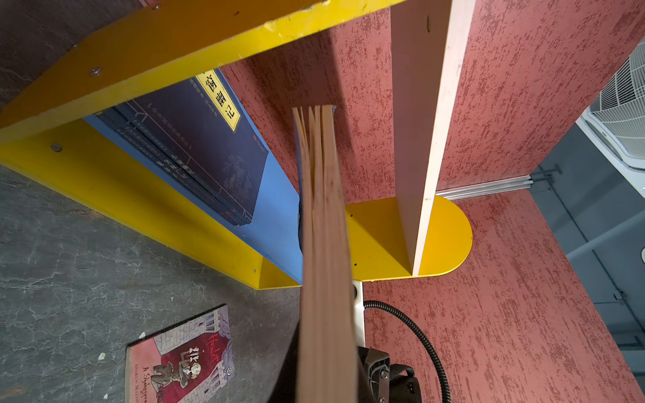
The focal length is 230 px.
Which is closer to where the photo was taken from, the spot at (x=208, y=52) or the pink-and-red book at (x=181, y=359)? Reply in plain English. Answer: The spot at (x=208, y=52) is closer to the camera.
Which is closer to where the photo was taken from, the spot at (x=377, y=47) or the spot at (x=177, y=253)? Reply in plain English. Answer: The spot at (x=177, y=253) is closer to the camera.
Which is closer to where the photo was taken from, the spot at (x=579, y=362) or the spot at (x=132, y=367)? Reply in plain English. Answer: The spot at (x=132, y=367) is closer to the camera.
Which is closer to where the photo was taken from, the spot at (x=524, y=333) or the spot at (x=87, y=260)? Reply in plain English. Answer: The spot at (x=87, y=260) is closer to the camera.
